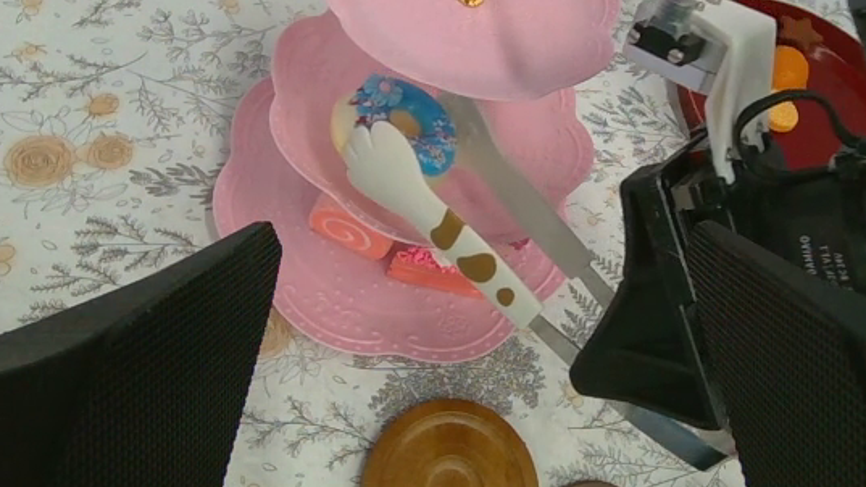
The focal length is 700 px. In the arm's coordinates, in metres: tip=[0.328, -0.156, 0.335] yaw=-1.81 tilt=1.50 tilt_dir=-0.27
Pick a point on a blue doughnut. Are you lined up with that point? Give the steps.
Blue doughnut: at (386, 95)
Going straight down, the gripper lands at: (313, 483)
Error right in the picture ≈ -0.006 m (as if seen from straight overhead; perspective puts the point's pixel right of the landing spot)
Error up in the picture ≈ 0.151 m
Picture right, in the arm's axes = (cos(yaw), sin(yaw)) = (cos(-1.81), sin(-1.81)) = (-0.237, -0.972)
Picture up, in the arm's axes = (-sin(yaw), cos(yaw)) = (0.972, -0.237)
Move = error right × picture right + error up × picture up = -0.006 × (-0.237, -0.972) + 0.151 × (0.972, -0.237) = (0.148, -0.030) m
New position = tip + move = (0.328, -0.156) + (0.148, -0.030) = (0.476, -0.186) m
Length of the move = √(0.148² + (-0.030)²) = 0.151 m
Lined up (within 0.02 m)? 0.151 ≥ 0.02, so no
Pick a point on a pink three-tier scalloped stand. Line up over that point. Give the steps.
Pink three-tier scalloped stand: at (510, 50)
Going straight down, the gripper lands at: (313, 483)
Error right in the picture ≈ 0.046 m
Error up in the picture ≈ 0.162 m
Picture right, in the arm's axes = (cos(yaw), sin(yaw)) = (cos(-1.81), sin(-1.81)) = (-0.237, -0.972)
Picture up, in the arm's axes = (-sin(yaw), cos(yaw)) = (0.972, -0.237)
Move = error right × picture right + error up × picture up = 0.046 × (-0.237, -0.972) + 0.162 × (0.972, -0.237) = (0.147, -0.083) m
New position = tip + move = (0.328, -0.156) + (0.147, -0.083) = (0.475, -0.239) m
Length of the move = √(0.147² + (-0.083)²) = 0.169 m
Lined up already (within 0.02 m)? 0.169 ≥ 0.02, so no
